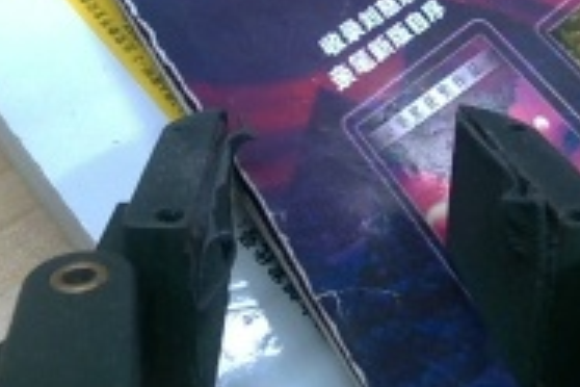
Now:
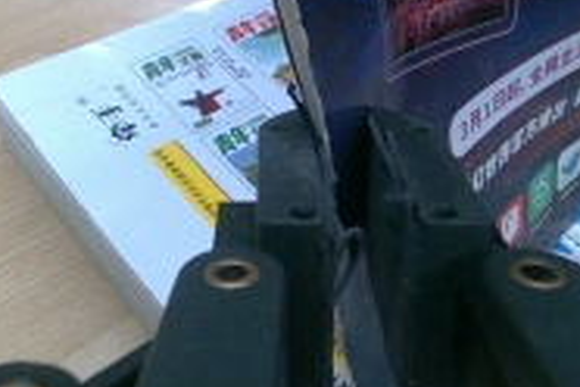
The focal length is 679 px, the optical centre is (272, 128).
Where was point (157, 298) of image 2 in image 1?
[27, 143]
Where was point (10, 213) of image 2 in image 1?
out of view
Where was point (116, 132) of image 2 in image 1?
out of view
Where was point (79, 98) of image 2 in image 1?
out of view
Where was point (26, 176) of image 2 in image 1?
out of view
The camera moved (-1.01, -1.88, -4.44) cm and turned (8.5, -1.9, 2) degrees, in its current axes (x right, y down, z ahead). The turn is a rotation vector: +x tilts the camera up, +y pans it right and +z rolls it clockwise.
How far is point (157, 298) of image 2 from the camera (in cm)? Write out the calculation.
Same point in image 1: (27, 143)
Lens distortion: small
Without the rotation = (27, 143) rotated by (-8.5, 1.9, -2) degrees = (51, 252)
Parallax in x = 51 - 157 = -106 px
Pixels from centre = 51 - 272 = -221 px
Depth = (focal length · move right - pixels from centre · move ahead) / parallax = (679 · (-1.01) - (-221) · (-4.44)) / (-106) = (-685.79 - 981.24) / (-106) = -1667.03 / (-106) = 15.7 cm
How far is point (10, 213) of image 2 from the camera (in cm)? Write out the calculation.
Same point in image 1: out of view, so can't triangulate
Estimated depth ≈ 19.6 cm
